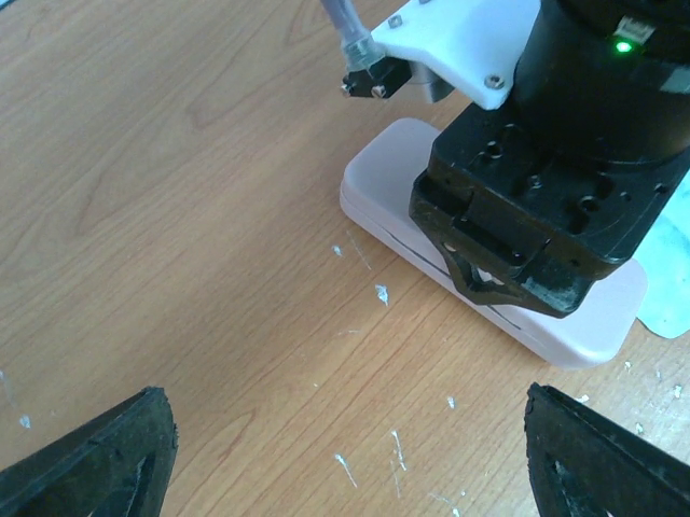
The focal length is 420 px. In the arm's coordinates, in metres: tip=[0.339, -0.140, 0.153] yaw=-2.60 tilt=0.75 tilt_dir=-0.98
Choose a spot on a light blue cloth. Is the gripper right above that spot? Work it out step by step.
Light blue cloth: pixel (662, 253)
Going straight down, the gripper lands at: (362, 405)
Error right in the image ~ 0.177 m
Error up in the image ~ 0.083 m
Image right, in the arm's axes = (cos(yaw), sin(yaw)) = (cos(-2.60), sin(-2.60)) = (-0.857, -0.516)
Image up, in the arm's axes = (-sin(yaw), cos(yaw)) = (0.516, -0.857)
Move = error right * image right + error up * image up = 0.177 * (-0.857, -0.516) + 0.083 * (0.516, -0.857) = (-0.109, -0.162) m
Goal = tip + move = (0.339, -0.140) + (-0.109, -0.162) = (0.230, -0.302) m
Length of the move = sqrt((-0.109)**2 + (-0.162)**2) = 0.195 m
Lined up (within 0.02 m)? 0.195 >= 0.02, so no
